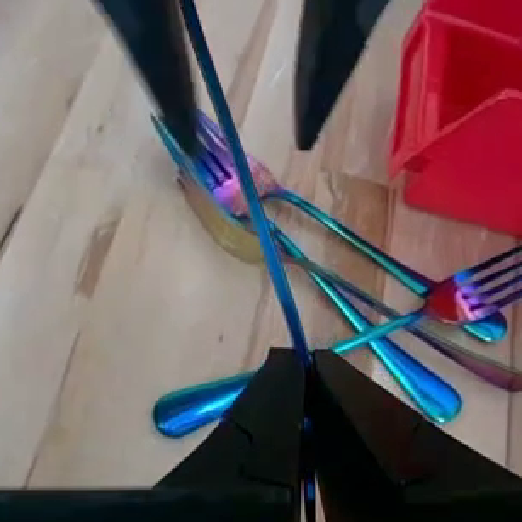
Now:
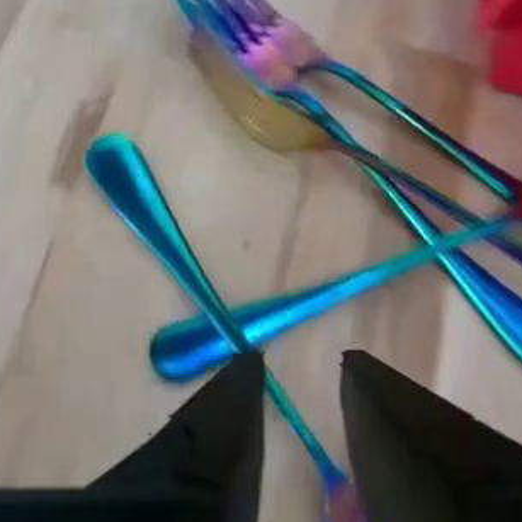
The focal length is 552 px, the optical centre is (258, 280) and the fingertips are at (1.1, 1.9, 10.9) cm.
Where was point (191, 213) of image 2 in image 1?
[182, 313]
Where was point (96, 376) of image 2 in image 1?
[113, 435]
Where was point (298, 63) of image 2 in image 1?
[259, 193]
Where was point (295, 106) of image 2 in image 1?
[257, 227]
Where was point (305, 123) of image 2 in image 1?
[265, 241]
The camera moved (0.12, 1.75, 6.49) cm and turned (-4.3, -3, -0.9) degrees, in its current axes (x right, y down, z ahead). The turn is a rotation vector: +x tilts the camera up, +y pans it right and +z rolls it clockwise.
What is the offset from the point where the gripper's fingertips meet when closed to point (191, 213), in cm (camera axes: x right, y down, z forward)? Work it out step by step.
Same point in image 1: (182, 313)
Lens distortion: small
Corrected for the turn = (182, 313) rotated by (4.3, 3, 0.9) degrees = (211, 270)
Parallax in y = 270 - 213 = 57 px
Pixels from centre = 270 - 280 = -10 px
Depth = (focal length * move down - pixels from centre * move ahead) / parallax = (552 * 1.75 - (-10) * 6.49) / 57 = (966 - (-64.9)) / 57 = 1030.9 / 57 = 18.1 cm
Right of the camera = (x - centre x) * depth / focal length = (191 - 258) * 18.1 / 552 = -2.2 cm
Down from the camera = (y - centre y) * depth / focal length = (213 - 280) * 18.1 / 552 = -2.2 cm
Offset = (right, down, depth) - fingertips = (-2.2, -2.2, 18.1) - (1.1, 1.9, 10.9) = (-3.3, -4.1, 7.2) cm
Between the fingers? no
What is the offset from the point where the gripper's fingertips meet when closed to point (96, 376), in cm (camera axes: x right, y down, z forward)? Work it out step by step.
Same point in image 1: (113, 435)
Lens distortion: small
Corrected for the turn = (113, 435) rotated by (4.3, 3, 0.9) degrees = (144, 388)
Parallax in x = 144 - 96 = 48 px
Pixels from centre = 144 - 258 = -114 px
Depth = (focal length * move right - pixels from centre * move ahead) / parallax = (552 * 0.12 - (-114) * 6.49) / 48 = (66.24 - (-739.86)) / 48 = 806.1 / 48 = 16.8 cm
Right of the camera = (x - centre x) * depth / focal length = (96 - 258) * 16.8 / 552 = -4.9 cm
Down from the camera = (y - centre y) * depth / focal length = (376 - 280) * 16.8 / 552 = 2.9 cm
Offset = (right, down, depth) - fingertips = (-4.9, 2.9, 16.8) - (1.1, 1.9, 10.9) = (-6.0, 1.0, 5.9) cm
Between the fingers? no
